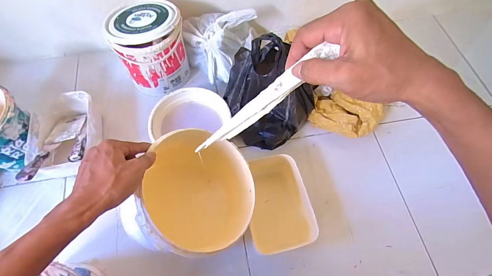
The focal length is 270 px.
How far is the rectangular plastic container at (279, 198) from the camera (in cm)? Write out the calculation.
Edge pixels: (283, 154), (283, 251)
Actual size ≈ 22.3 cm
Size in pixels = 251 - 154 = 97 px
Depth = focal length · actual size / size in pixels = 270 · 22.3 / 97 = 62.1 cm
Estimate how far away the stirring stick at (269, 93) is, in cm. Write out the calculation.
Edge pixels: (197, 152), (333, 43)
Actual size ≈ 21.4 cm
Size in pixels = √((333 - 197)² + (152 - 43)²) = 174 px
Depth = focal length · actual size / size in pixels = 270 · 21.4 / 174 = 33.2 cm
